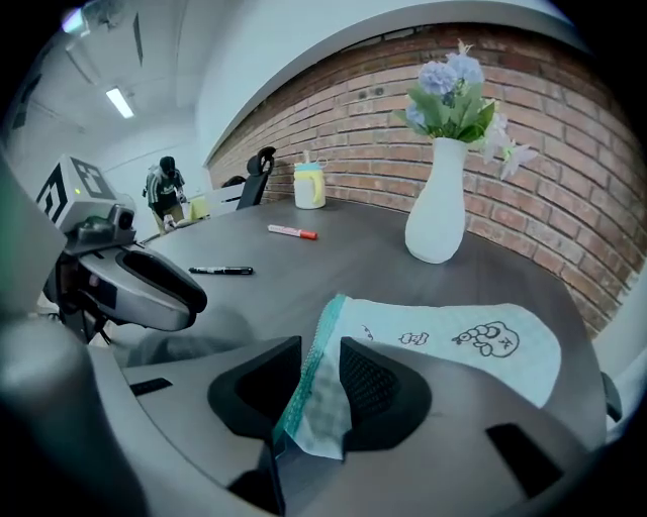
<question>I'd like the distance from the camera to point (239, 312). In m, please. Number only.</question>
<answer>0.172</answer>
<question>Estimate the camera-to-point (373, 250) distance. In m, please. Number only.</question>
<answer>0.282</answer>
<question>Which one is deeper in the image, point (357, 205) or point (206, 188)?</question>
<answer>point (206, 188)</answer>
